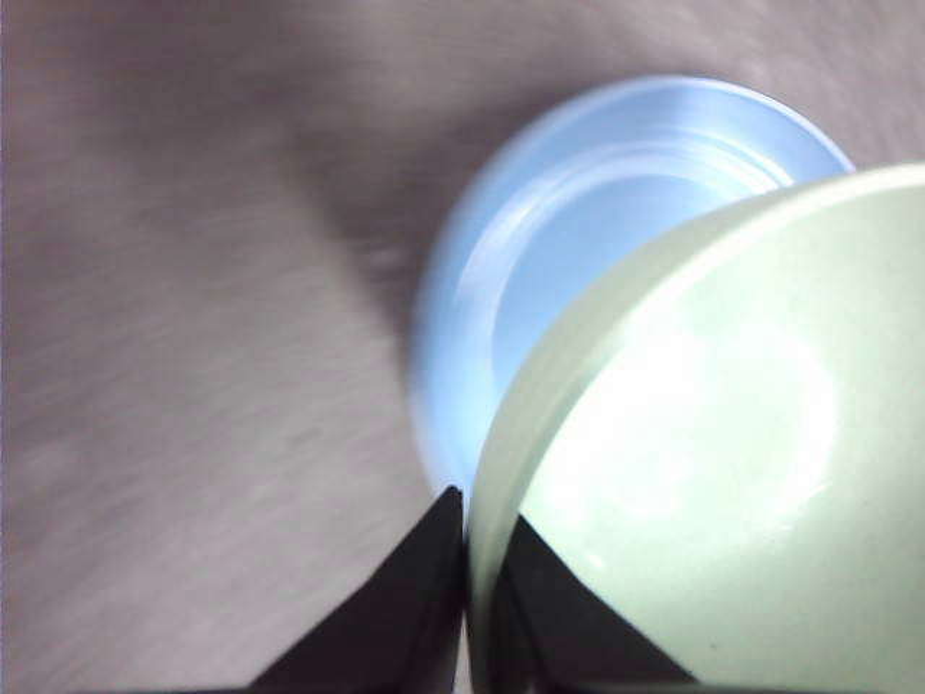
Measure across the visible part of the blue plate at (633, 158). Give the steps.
True size ≈ 17.1 cm
Opposite edges: (411, 386), (754, 93)
Apparent size = √((754 − 411)² + (386 − 93)²) = 451 px
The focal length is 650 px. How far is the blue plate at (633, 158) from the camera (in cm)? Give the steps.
Distance from the camera = focal length × true size ÷ apparent size = 650 × 17.1 ÷ 451 = 24.6 cm
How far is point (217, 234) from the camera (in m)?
0.23
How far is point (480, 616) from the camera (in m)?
0.10
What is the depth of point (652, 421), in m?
0.16
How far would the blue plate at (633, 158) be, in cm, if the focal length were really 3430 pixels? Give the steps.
Distance from the camera = focal length × true size ÷ apparent size = 3430 × 17.1 ÷ 451 = 130.1 cm
